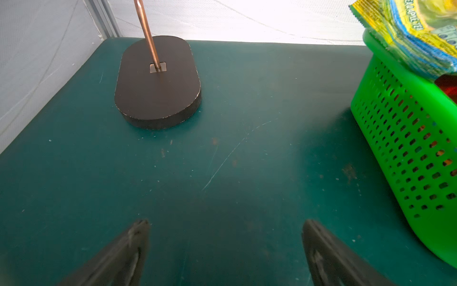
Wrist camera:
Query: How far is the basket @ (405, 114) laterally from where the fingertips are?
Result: right: 16.5 cm
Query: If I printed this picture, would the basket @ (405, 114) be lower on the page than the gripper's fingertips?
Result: no
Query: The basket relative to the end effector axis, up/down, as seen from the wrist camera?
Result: up: 4.0 cm
